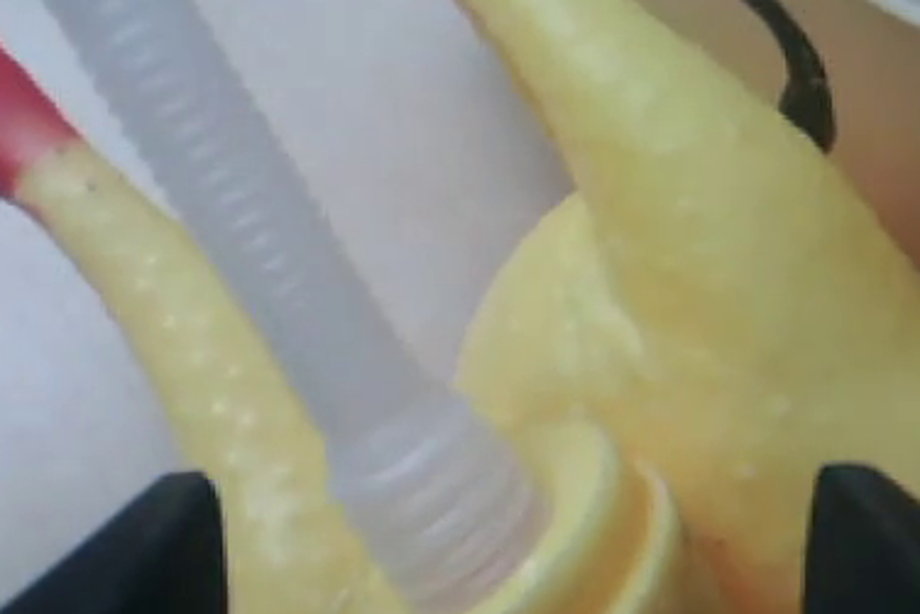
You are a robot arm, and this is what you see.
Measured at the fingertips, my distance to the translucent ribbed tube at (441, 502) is 10 mm.
